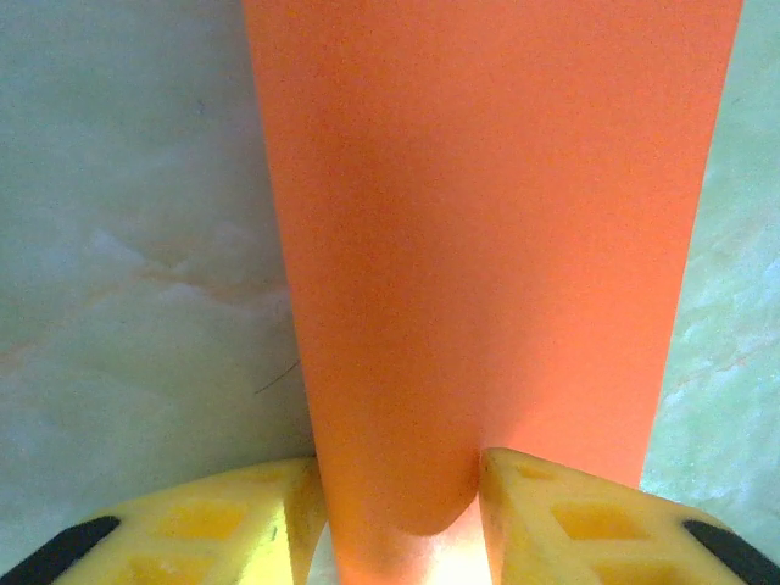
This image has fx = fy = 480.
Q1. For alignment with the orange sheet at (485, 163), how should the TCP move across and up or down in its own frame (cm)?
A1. right 1.4 cm, then up 5.3 cm

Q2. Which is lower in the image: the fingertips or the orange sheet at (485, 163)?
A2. the fingertips

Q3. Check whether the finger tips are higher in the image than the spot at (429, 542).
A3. yes

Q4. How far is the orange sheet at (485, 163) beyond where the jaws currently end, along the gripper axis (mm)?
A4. approximately 7 mm

